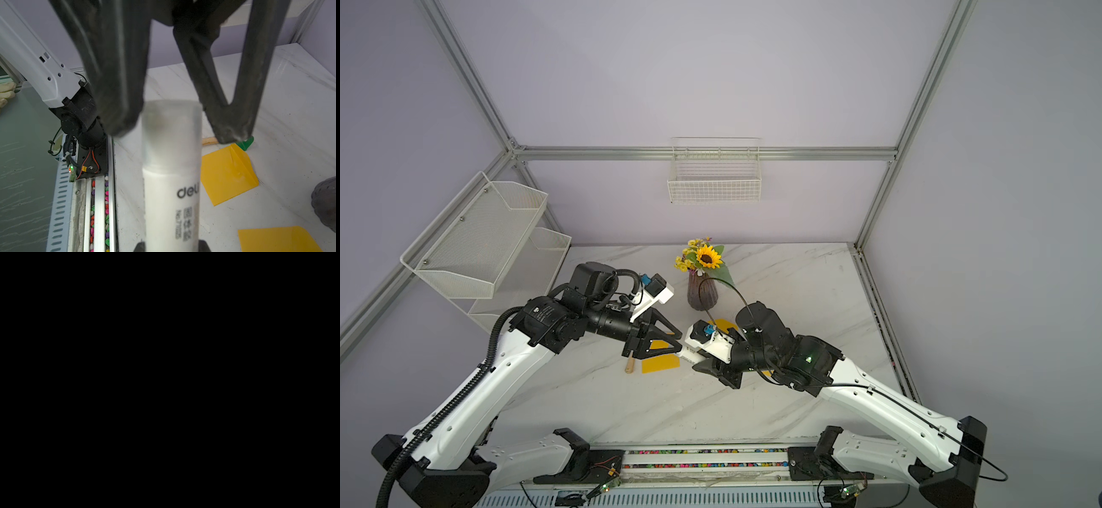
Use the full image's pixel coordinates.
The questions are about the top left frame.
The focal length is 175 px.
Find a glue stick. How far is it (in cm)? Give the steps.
Position in the image: (171, 188)
Edge pixels: (144, 205), (199, 205)
Size in pixels = 199 - 144 = 55 px
Actual size ≈ 2.3 cm
Distance from the camera = focal length · actual size / size in pixels = 175 · 2.3 / 55 = 7.3 cm
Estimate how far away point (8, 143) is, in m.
0.464
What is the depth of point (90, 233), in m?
0.349
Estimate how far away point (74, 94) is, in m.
0.326
